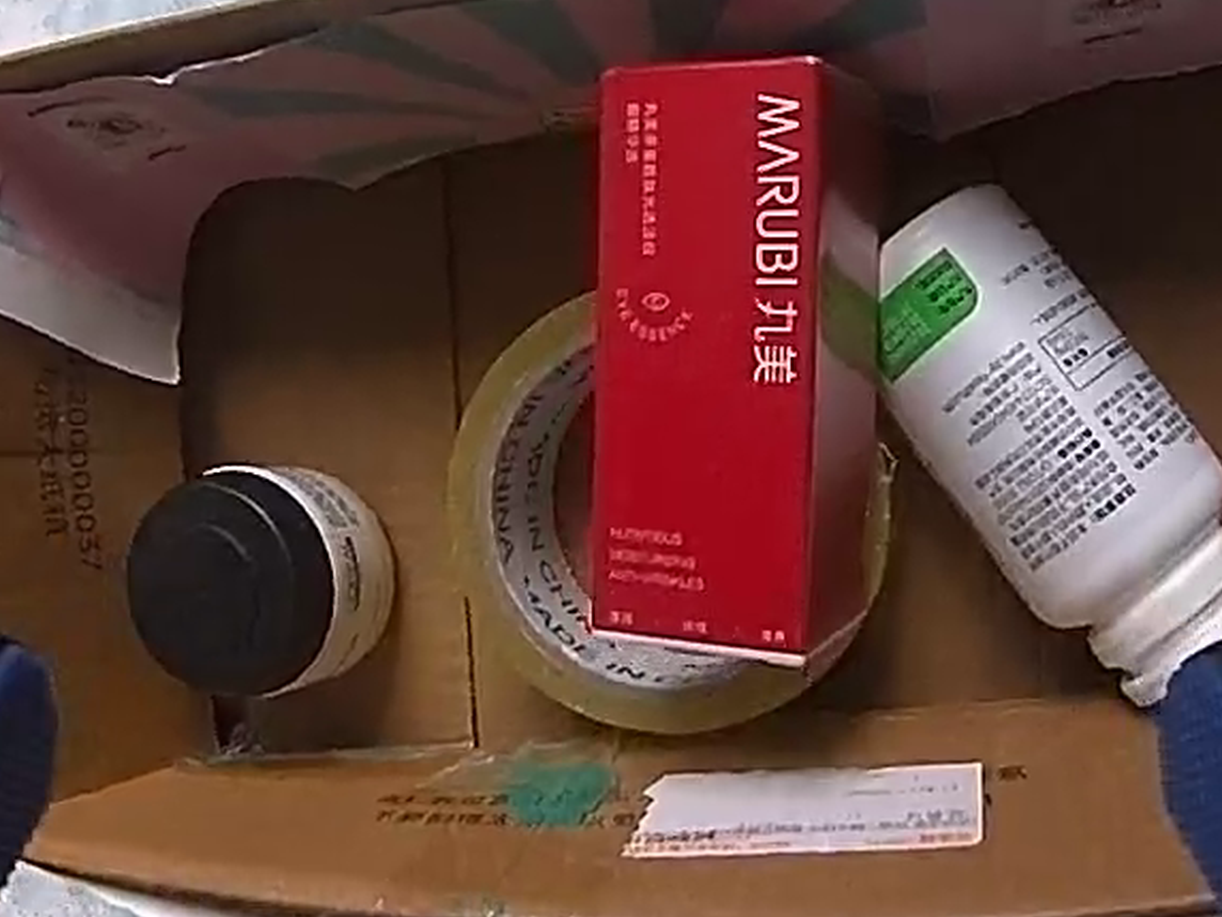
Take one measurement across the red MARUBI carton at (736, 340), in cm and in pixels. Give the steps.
Real size ≈ 10.3 cm
Edges: (727, 648), (745, 58)
Size in pixels = √((745 - 727)² + (648 - 58)²) = 590 px
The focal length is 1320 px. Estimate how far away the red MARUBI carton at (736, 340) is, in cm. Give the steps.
Distance = focal length · real size / size in pixels = 1320 · 10.3 / 590 = 23.0 cm
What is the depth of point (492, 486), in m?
0.28
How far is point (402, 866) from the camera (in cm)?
22.8
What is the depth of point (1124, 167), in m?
0.28
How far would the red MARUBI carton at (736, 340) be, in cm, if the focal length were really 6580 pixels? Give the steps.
Distance = focal length · real size / size in pixels = 6580 · 10.3 / 590 = 114.9 cm
